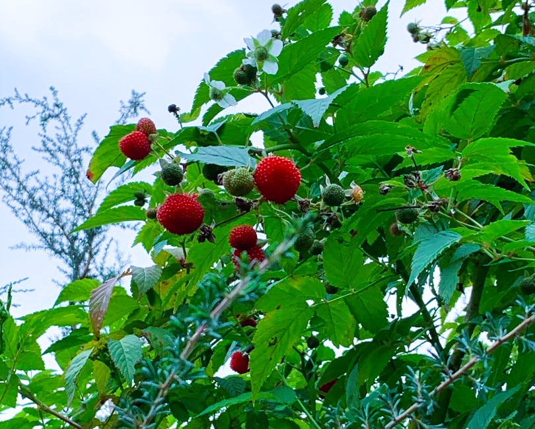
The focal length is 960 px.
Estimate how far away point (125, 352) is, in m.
0.516
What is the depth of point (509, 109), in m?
0.635
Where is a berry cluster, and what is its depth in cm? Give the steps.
Pixel: (138, 140)
Edges: (127, 157), (150, 120)
Size in pixels = sqrt((150 - 127)**2 + (157 - 120)**2) = 44 px
True size ~ 2.3 cm
Distance from the camera = focal length * true size / size in pixels = 960 * 2.3 / 44 = 50.2 cm
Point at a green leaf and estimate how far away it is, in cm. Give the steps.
Pixel: (221, 156)
Edges: (177, 153), (253, 158)
Size in pixels = sqrt((253 - 177)**2 + (158 - 153)**2) = 76 px
True size ~ 3.6 cm
Distance from the camera = focal length * true size / size in pixels = 960 * 3.6 / 76 = 45.5 cm
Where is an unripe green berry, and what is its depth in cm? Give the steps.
Pixel: (238, 181)
Edges: (222, 181), (253, 181)
Size in pixels = 253 - 222 = 31 px
True size ~ 1.4 cm
Distance from the camera = focal length * true size / size in pixels = 960 * 1.4 / 31 = 43.4 cm
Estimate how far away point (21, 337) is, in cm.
60.2
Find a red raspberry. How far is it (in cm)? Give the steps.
Pixel: (277, 179)
Edges: (262, 160), (292, 197)
Size in pixels = sqrt((292 - 262)**2 + (197 - 160)**2) = 48 px
True size ~ 2.2 cm
Distance from the camera = focal length * true size / size in pixels = 960 * 2.2 / 48 = 44.0 cm
